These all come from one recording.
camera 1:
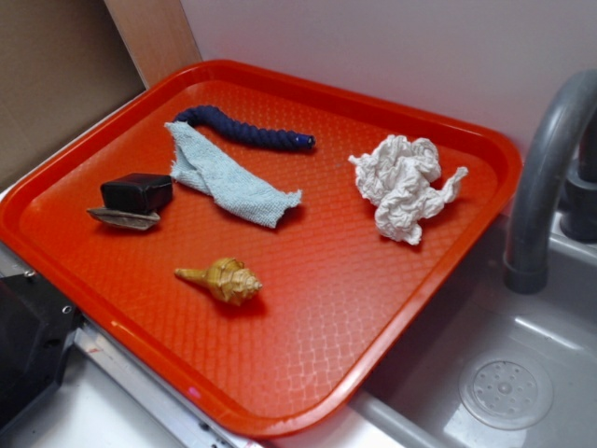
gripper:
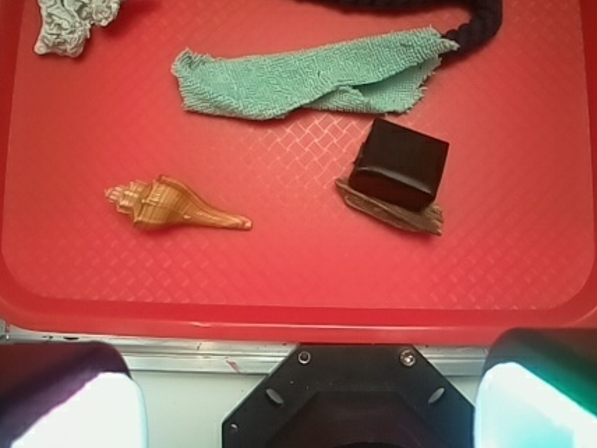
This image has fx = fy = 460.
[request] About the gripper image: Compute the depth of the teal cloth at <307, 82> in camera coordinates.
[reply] 28.0 centimetres
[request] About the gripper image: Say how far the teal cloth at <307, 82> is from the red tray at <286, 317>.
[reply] 14.4 centimetres
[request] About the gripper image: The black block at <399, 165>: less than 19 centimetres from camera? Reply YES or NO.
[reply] NO
